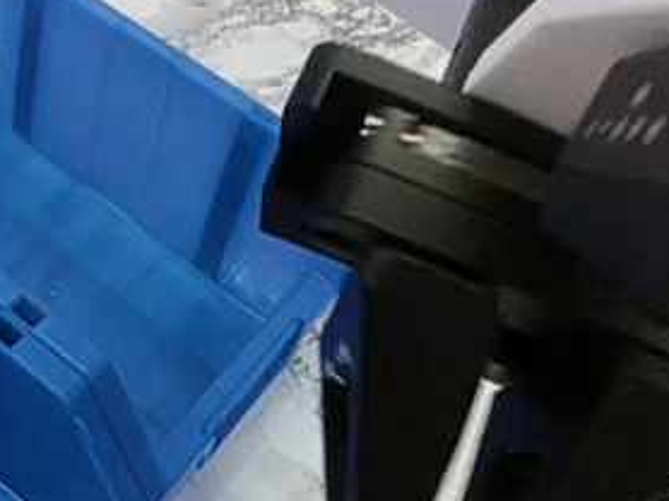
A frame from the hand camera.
- depth to the point at x=667, y=357 (centimeters): 11.6
- depth to the point at x=338, y=355 (centimeters): 16.1
- depth to the point at x=508, y=290 (centimeters): 11.8
- depth to the point at x=237, y=323 (centimeters): 40.9
